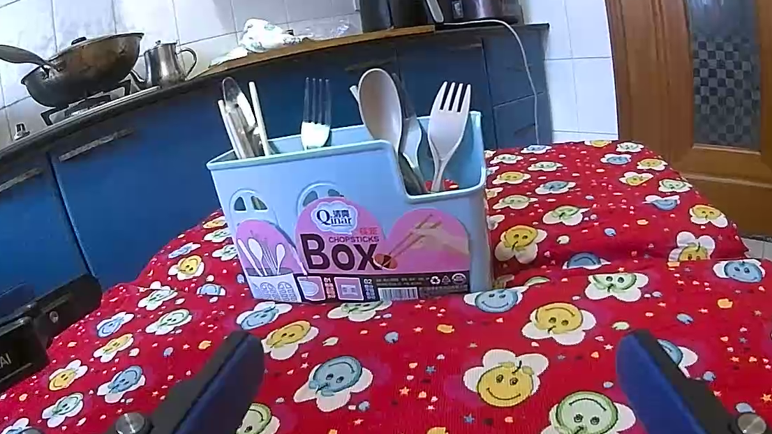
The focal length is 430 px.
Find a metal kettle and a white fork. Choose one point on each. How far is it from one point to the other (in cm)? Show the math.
Metal kettle: pixel (163, 58), depth ≈ 96.3 cm
White fork: pixel (454, 99), depth ≈ 29.3 cm
Gap in the image plane ≈ 85.2 cm
Depth gap = 96.3 - 29.3 = 67.0 cm
Straight-line distance = sqrt(gap in the image plane^2 + depth gap^2) = sqrt(85.2^2 + 67.0^2) = 108.4 cm
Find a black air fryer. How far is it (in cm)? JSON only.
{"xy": [392, 1], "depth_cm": 126.0}
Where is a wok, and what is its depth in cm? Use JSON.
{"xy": [93, 65], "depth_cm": 65.3}
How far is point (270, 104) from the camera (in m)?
0.837
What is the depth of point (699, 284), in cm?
22.4
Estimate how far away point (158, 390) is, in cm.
20.9
